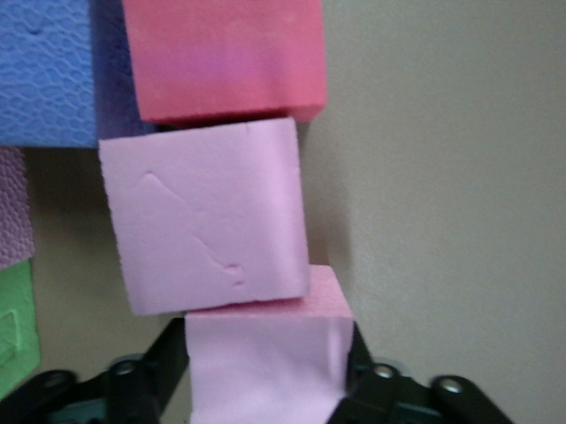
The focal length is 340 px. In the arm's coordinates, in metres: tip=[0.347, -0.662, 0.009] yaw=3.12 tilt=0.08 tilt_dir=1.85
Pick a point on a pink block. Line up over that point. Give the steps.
Pink block: at (265, 362)
Spot straight below the gripper: (264, 345)
Error right in the image ≈ 0.003 m
Error up in the image ≈ 0.014 m (measured in the arm's xy plane; from this camera angle, the point appears below the landing spot)
Image right, in the arm's axes = (cos(yaw), sin(yaw)) = (cos(3.12), sin(3.12)) = (-1.000, 0.022)
Image up, in the arm's axes = (-sin(yaw), cos(yaw)) = (-0.022, -1.000)
Move = error right × image right + error up × image up = 0.003 × (-1.000, 0.022) + 0.014 × (-0.022, -1.000) = (-0.003, -0.014) m
Goal = tip + move = (0.347, -0.662) + (-0.003, -0.014) = (0.344, -0.676) m
Length of the move = √((-0.003)² + (-0.014)²) = 0.014 m
Lined up to begin with (within 0.02 m)? 0.014 < 0.02, so yes
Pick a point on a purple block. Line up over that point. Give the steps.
Purple block: at (12, 208)
Spot straight below the gripper: (264, 345)
Error right in the image ≈ -0.113 m
Error up in the image ≈ 0.070 m
Image right, in the arm's axes = (cos(yaw), sin(yaw)) = (cos(3.12), sin(3.12)) = (-1.000, 0.022)
Image up, in the arm's axes = (-sin(yaw), cos(yaw)) = (-0.022, -1.000)
Move = error right × image right + error up × image up = -0.113 × (-1.000, 0.022) + 0.070 × (-0.022, -1.000) = (0.111, -0.072) m
Goal = tip + move = (0.347, -0.662) + (0.111, -0.072) = (0.458, -0.734) m
Length of the move = √(0.111² + (-0.072)²) = 0.132 m
Lined up to begin with (within 0.02 m)? 0.132 ≥ 0.02, so no
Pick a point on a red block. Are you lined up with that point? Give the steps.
Red block: at (221, 56)
Spot straight below the gripper: (264, 345)
Error right in the image ≈ -0.008 m
Error up in the image ≈ 0.120 m
Image right, in the arm's axes = (cos(yaw), sin(yaw)) = (cos(3.12), sin(3.12)) = (-1.000, 0.022)
Image up, in the arm's axes = (-sin(yaw), cos(yaw)) = (-0.022, -1.000)
Move = error right × image right + error up × image up = -0.008 × (-1.000, 0.022) + 0.120 × (-0.022, -1.000) = (0.005, -0.120) m
Goal = tip + move = (0.347, -0.662) + (0.005, -0.120) = (0.352, -0.782) m
Length of the move = √(0.005² + (-0.120)²) = 0.120 m
Lined up (within 0.02 m)? 0.120 ≥ 0.02, so no
